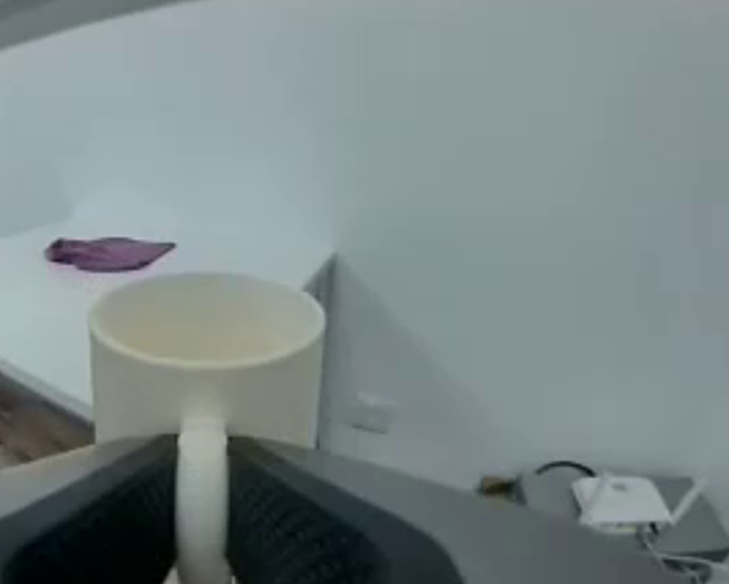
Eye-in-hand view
### Tell me how far into the scene the surface at 277,451 sits, measured from the camera. Answer in cm.
10.2 centimetres

### Determine the distance from the surface at 132,498 to the surface at 533,347. Answer in cm.
84.5 centimetres

### How far do you reckon the surface at 460,468 is from the surface at 132,83 in cm?
117.7 centimetres

### What's the distance to the surface at 561,214 from the camera position in cm?
73.3 centimetres

### Camera distance of the surface at 533,347 in cm?
83.2 centimetres

### how much farther is the surface at 132,83 compared to the surface at 132,498
Answer in cm.
69.0 centimetres

### Distance of the surface at 460,468 from the lens in cm?
96.6 centimetres

### Along the viewing direction, how far away is the surface at 206,296 in cm?
13.3 centimetres

